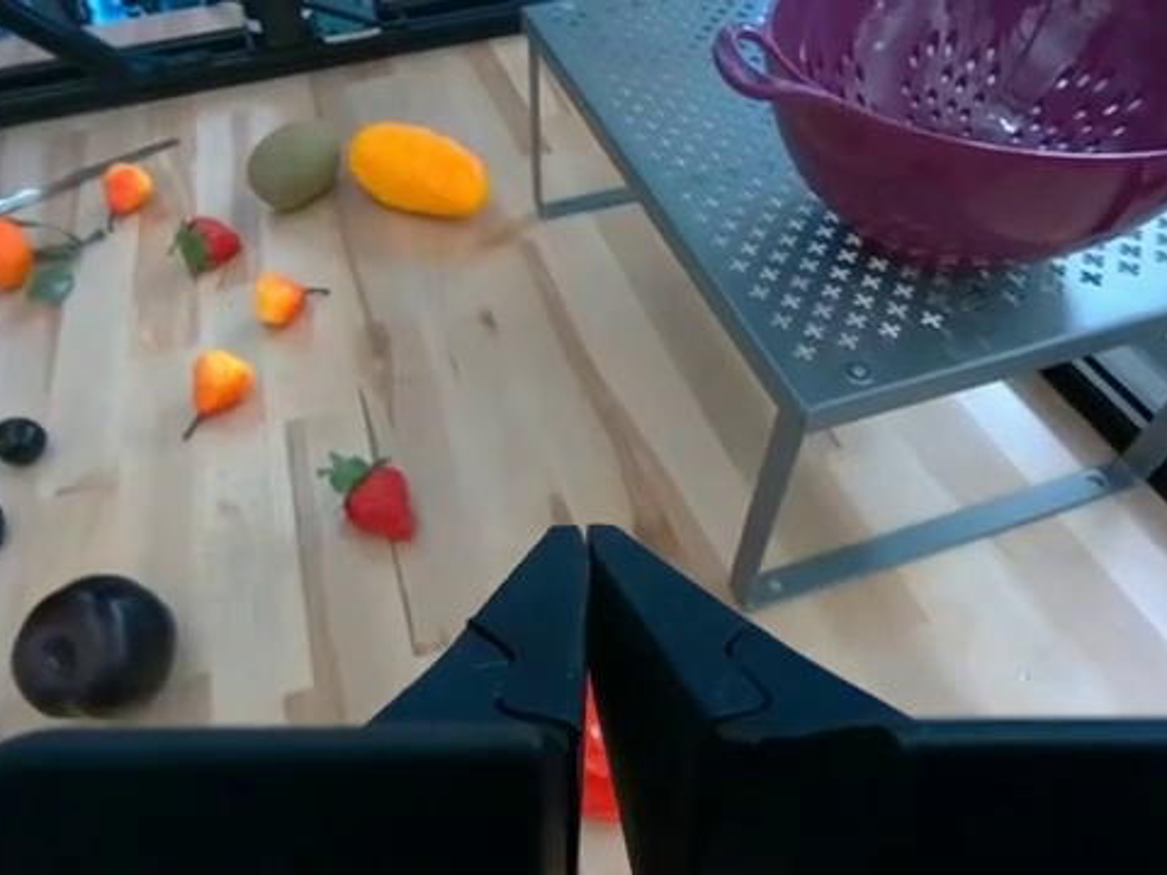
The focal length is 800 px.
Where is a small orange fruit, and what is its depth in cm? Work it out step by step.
Location: (1, 244)
Edge pixels: (2, 219), (2, 290)
Apparent size = 290 - 219 = 71 px
Physical size ≈ 4.4 cm
Depth = focal length * physical size / apparent size = 800 * 4.4 / 71 = 49.6 cm
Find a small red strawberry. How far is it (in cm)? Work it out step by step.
Location: (368, 482)
Edge pixels: (346, 512), (401, 476)
Apparent size = sqrt((401 - 346)^2 + (512 - 476)^2) = 66 px
Physical size ≈ 3.1 cm
Depth = focal length * physical size / apparent size = 800 * 3.1 / 66 = 37.6 cm
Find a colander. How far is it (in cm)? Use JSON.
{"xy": [1000, 125], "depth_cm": 30.3}
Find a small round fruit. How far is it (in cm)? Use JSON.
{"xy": [93, 657], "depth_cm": 30.3}
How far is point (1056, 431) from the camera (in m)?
0.404
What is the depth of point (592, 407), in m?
0.432
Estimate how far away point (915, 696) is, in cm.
32.3
